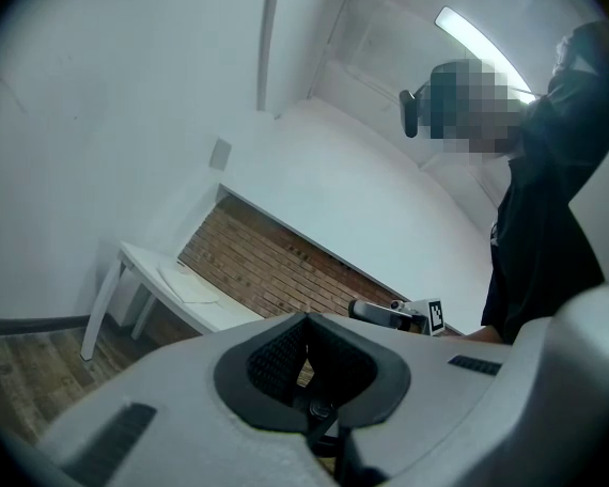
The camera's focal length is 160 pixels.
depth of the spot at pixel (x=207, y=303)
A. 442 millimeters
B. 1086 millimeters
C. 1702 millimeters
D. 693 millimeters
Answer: D. 693 millimeters
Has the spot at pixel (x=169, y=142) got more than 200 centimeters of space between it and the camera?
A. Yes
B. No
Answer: B. No
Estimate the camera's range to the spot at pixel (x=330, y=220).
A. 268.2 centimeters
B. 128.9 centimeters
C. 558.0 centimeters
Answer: B. 128.9 centimeters
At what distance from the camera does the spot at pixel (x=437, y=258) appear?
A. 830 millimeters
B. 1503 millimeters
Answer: B. 1503 millimeters
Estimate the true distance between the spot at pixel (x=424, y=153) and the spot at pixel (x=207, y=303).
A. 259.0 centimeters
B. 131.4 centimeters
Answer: A. 259.0 centimeters
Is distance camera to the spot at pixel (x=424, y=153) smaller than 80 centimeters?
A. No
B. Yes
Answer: A. No
